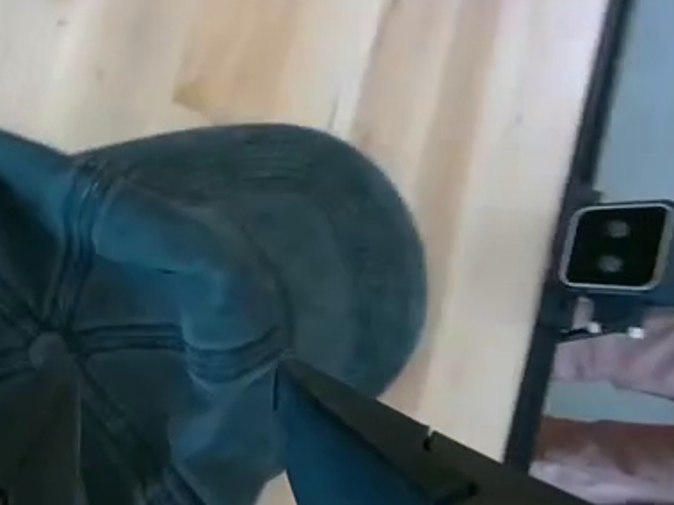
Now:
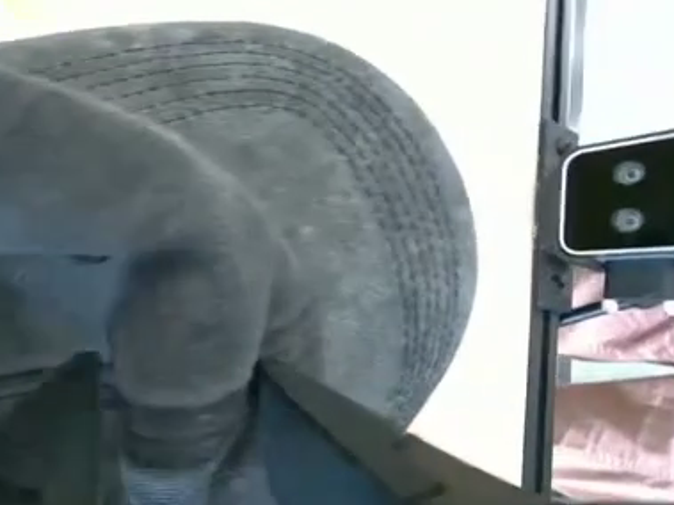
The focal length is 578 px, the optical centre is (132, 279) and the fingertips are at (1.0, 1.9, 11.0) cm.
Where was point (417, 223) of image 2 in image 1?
[377, 266]
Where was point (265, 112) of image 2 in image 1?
[281, 192]
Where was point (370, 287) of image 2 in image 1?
[335, 303]
